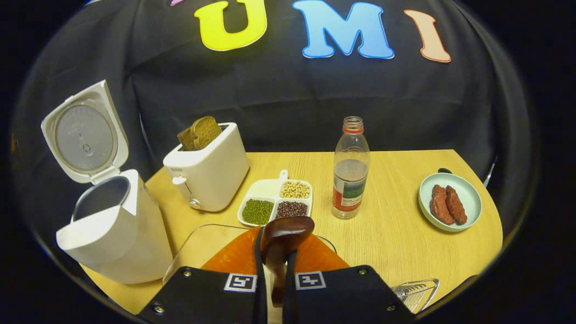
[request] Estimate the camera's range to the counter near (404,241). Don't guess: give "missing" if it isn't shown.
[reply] Looks like 252 mm.
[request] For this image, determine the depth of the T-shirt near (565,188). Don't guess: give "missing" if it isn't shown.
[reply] missing
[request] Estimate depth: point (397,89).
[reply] It's roughly 492 mm from the lens.
